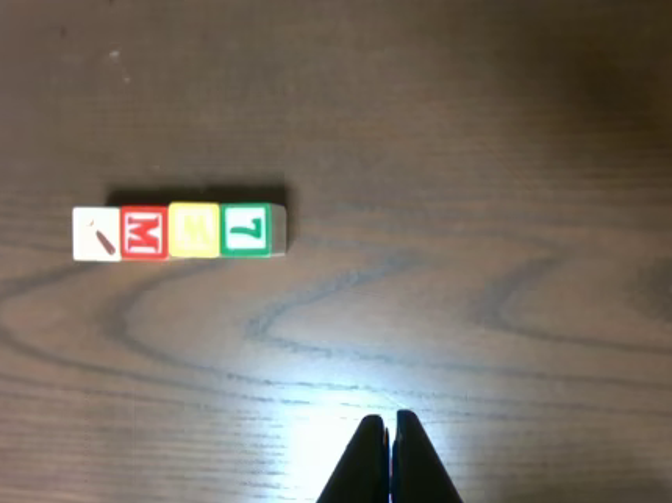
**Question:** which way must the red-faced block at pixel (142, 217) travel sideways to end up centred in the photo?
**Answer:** right

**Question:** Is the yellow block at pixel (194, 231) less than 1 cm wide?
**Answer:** no

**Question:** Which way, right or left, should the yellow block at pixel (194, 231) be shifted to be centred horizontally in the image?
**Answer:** right

